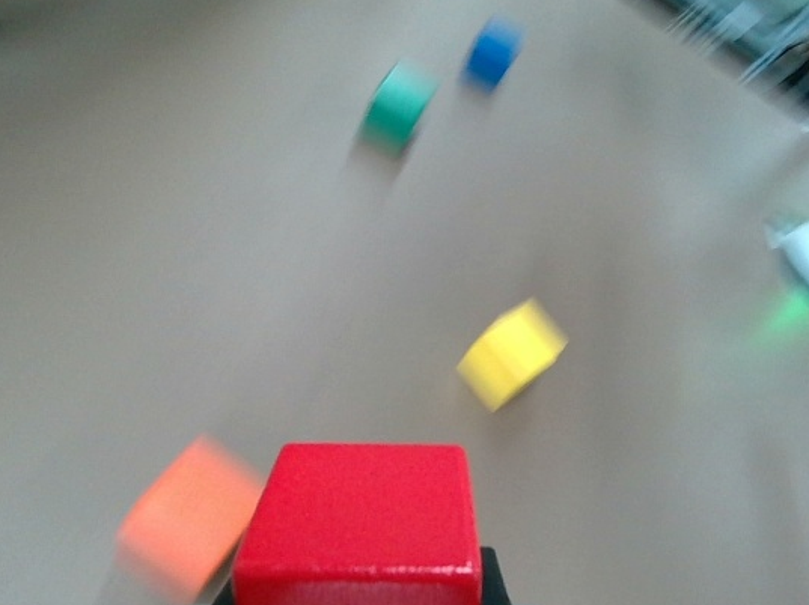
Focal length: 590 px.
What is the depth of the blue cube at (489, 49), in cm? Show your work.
Physical size ≈ 5.1 cm
Edges: (476, 42), (511, 63)
Size in the image = sqrt((511 - 476)^2 + (63 - 42)^2) = 41 px
Distance from the camera = focal length * physical size / size in the image = 590 * 5.1 / 41 = 73.4 cm
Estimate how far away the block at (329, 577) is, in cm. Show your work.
Physical size ≈ 4.7 cm
Edges: (234, 577), (481, 577)
Size in the image = 481 - 234 = 247 px
Distance from the camera = focal length * physical size / size in the image = 590 * 4.7 / 247 = 11.2 cm
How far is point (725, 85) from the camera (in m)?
1.297
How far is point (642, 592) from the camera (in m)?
0.441
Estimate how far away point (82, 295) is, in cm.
37.9
